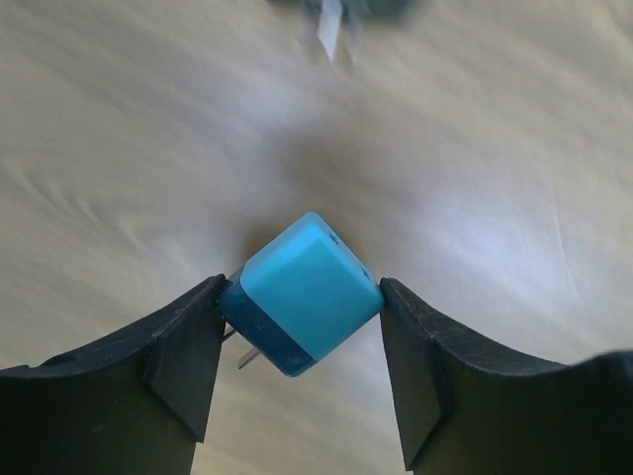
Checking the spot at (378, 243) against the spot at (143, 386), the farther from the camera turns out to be the spot at (378, 243).
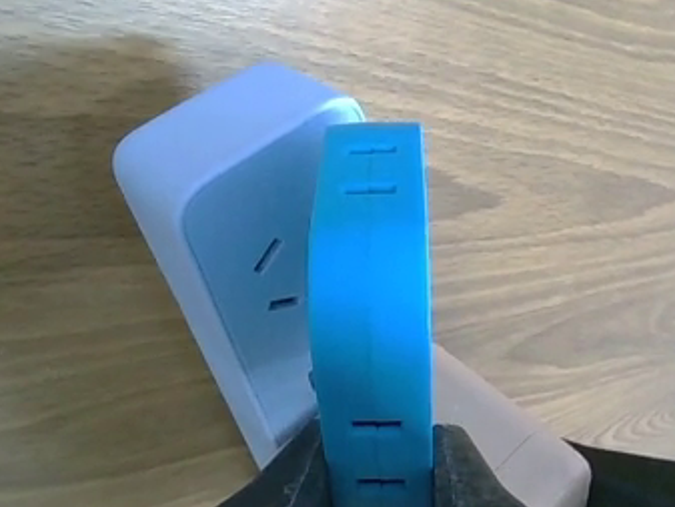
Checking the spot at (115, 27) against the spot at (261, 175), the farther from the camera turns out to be the spot at (115, 27).
